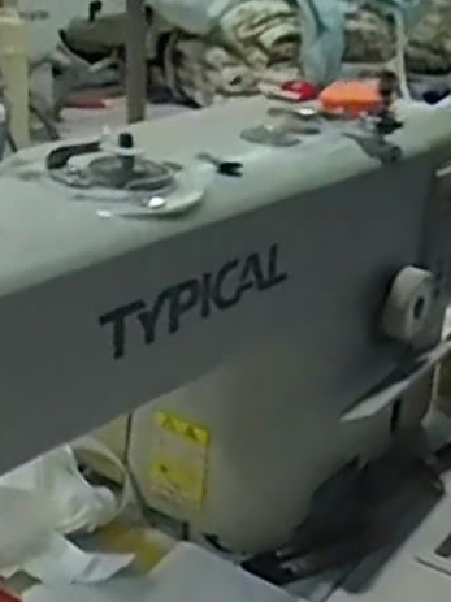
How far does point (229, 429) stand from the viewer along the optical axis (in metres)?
0.513

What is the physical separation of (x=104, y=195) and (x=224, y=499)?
0.210 metres

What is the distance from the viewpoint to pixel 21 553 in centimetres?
50.2

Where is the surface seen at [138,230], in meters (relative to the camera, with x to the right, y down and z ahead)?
(-0.031, -0.025, 0.363)

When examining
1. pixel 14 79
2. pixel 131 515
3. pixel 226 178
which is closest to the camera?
pixel 226 178

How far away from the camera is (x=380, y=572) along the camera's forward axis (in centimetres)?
50.7

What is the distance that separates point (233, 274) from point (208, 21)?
116.1cm

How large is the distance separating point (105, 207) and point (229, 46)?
1203 mm

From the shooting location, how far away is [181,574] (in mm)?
500

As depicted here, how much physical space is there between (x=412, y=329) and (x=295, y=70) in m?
1.060

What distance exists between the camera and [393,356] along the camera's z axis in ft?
1.868

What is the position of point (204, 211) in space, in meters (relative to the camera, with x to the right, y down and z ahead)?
(-0.008, -0.035, 0.392)

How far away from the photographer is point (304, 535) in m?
0.534

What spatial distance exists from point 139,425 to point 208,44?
1.111 m

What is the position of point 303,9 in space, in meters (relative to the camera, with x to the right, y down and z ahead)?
(0.119, -0.437, 1.506)

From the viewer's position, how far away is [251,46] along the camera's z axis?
149.6 cm

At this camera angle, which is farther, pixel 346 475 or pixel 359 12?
pixel 359 12

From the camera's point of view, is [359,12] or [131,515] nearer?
[131,515]

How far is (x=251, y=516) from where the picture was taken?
0.526 meters

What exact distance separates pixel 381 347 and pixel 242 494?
0.119 m

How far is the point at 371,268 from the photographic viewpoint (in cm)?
53.7

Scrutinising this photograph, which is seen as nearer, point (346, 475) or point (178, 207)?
point (178, 207)

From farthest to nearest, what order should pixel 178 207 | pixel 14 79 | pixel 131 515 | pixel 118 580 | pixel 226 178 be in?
pixel 14 79, pixel 131 515, pixel 118 580, pixel 226 178, pixel 178 207
